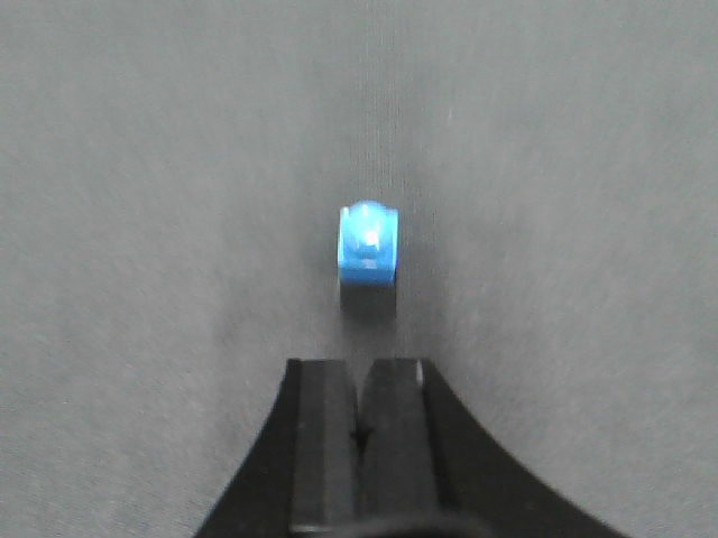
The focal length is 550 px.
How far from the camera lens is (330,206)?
341mm

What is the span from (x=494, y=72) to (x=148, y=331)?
10.66 inches

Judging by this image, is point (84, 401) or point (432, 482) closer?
point (432, 482)

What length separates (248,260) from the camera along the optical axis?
13.03 inches

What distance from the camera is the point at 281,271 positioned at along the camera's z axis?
328 mm

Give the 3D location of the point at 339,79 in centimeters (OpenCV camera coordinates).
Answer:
(-1.3, -11.5, 37.0)

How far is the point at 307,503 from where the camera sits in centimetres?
7.7

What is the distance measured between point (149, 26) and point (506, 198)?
272 mm

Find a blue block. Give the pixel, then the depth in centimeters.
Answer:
(369, 250), 28.0 centimeters

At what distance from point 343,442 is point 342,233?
0.197 m

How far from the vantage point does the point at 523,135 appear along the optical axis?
1.164 feet

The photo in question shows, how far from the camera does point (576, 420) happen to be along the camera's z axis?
0.302 metres

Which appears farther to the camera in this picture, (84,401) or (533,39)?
(533,39)

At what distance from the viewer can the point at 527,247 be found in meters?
0.333

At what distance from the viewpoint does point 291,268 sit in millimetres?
328

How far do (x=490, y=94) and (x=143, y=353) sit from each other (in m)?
0.266

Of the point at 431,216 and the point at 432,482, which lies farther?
the point at 431,216

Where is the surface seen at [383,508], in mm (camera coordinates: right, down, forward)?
(3, 36, 79)
